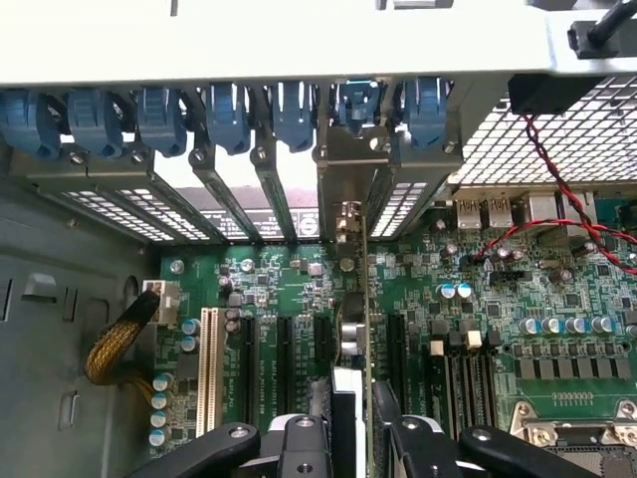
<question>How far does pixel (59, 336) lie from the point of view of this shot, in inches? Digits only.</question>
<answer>6.1</answer>
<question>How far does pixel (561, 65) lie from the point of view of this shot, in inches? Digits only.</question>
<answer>3.5</answer>
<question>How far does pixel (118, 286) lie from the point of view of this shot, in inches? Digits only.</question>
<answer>7.9</answer>
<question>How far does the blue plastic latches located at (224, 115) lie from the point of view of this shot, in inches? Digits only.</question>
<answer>4.5</answer>
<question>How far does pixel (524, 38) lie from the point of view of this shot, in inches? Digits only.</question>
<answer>3.5</answer>
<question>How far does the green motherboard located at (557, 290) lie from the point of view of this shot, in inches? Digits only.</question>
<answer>8.8</answer>
